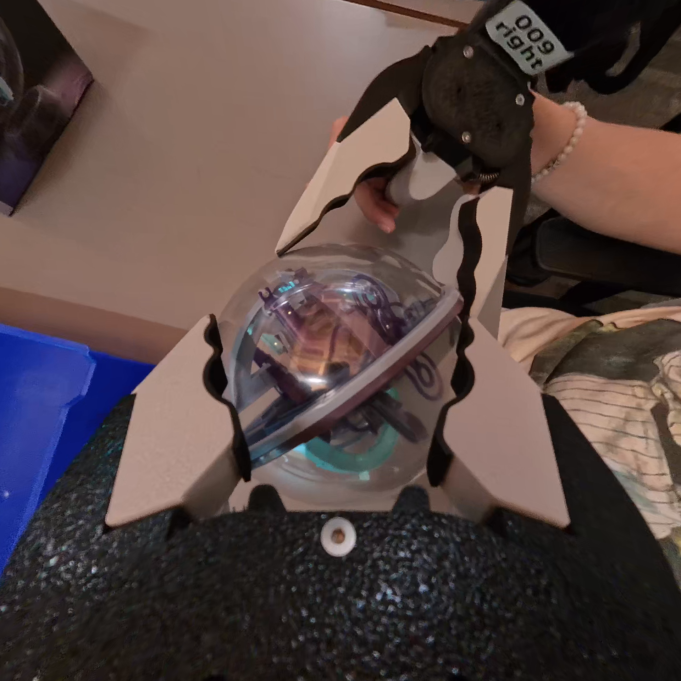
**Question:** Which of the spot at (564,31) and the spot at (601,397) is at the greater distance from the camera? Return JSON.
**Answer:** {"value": "spot at (601,397)"}

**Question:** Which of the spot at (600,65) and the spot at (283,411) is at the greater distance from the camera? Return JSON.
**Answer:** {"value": "spot at (600,65)"}

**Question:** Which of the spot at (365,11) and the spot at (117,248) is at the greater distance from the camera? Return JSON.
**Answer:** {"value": "spot at (365,11)"}

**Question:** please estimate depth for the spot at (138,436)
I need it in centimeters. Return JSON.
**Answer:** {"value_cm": 7.2}

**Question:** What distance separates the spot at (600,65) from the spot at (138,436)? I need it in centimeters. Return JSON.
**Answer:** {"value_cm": 108.8}

